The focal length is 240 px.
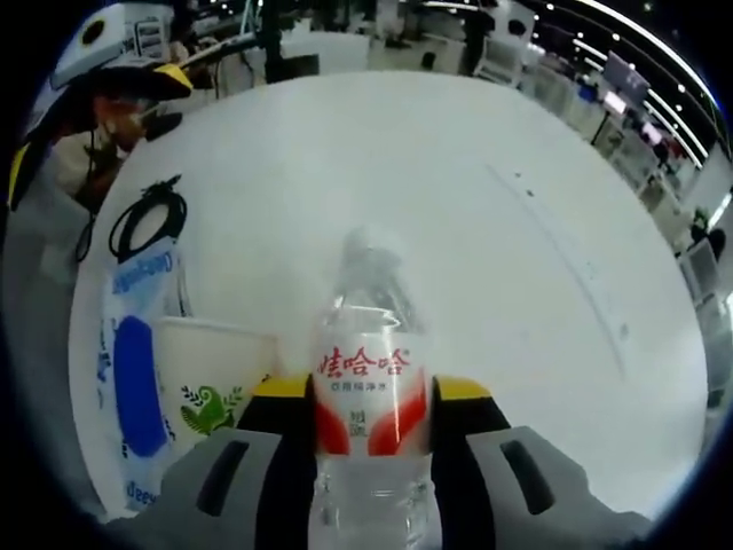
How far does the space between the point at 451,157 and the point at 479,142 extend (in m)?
0.08

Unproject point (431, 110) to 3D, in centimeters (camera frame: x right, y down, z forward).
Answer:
(9.9, -26.5, 33.1)

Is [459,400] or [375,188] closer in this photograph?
[459,400]

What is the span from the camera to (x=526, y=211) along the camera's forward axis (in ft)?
0.70

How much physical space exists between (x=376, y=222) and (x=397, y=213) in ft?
0.07

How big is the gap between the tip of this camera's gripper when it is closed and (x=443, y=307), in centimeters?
5.5

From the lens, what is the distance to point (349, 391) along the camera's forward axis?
7.7 cm

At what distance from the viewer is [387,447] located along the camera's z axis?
6.8 centimetres

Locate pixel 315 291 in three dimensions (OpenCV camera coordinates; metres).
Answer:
(-0.037, 0.014, 0.156)

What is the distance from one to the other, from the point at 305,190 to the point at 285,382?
0.553ft

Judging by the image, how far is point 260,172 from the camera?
0.722 feet

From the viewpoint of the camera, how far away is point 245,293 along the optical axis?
152 mm

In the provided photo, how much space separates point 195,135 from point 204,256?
29.4 cm

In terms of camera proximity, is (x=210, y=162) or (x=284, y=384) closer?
(x=284, y=384)

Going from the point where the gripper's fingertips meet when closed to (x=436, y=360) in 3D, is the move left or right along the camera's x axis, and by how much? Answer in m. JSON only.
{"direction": "right", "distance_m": 0.028}

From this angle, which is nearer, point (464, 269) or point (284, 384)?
point (284, 384)

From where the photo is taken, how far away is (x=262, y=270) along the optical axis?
161 mm

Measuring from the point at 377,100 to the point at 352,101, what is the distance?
0.142 ft

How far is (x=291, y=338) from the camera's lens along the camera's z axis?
0.14 m

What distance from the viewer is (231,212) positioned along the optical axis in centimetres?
19.0

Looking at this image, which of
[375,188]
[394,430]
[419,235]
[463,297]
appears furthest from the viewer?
[375,188]

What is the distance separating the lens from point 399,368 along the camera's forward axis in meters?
0.08

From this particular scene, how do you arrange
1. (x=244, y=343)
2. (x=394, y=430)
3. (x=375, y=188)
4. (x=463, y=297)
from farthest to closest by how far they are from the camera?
(x=375, y=188) → (x=463, y=297) → (x=244, y=343) → (x=394, y=430)

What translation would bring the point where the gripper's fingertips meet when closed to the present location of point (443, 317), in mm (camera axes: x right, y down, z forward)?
(36, -25, 24)

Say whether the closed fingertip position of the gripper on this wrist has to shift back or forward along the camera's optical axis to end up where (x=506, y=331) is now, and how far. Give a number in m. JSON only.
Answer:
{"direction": "forward", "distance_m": 0.020}

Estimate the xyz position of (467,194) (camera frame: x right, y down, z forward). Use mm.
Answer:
(95, -75, 218)

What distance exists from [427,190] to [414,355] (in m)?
0.17
